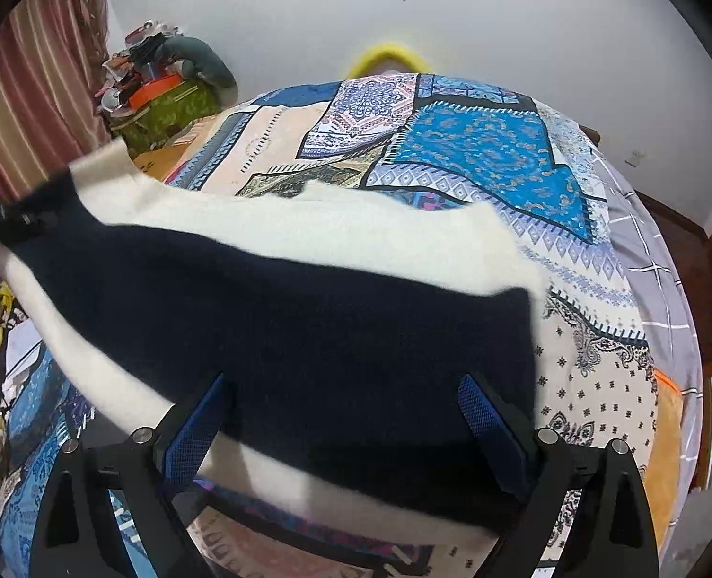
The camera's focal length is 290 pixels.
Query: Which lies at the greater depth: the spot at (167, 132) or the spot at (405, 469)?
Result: the spot at (167, 132)
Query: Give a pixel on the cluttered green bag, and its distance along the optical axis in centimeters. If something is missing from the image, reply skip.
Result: (163, 102), 98.2 cm
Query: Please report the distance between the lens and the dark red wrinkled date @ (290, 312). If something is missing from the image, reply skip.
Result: skip
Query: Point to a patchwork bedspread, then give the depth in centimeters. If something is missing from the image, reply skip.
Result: (470, 150), 33.9 cm
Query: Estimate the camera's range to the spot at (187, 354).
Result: about 10.9 cm
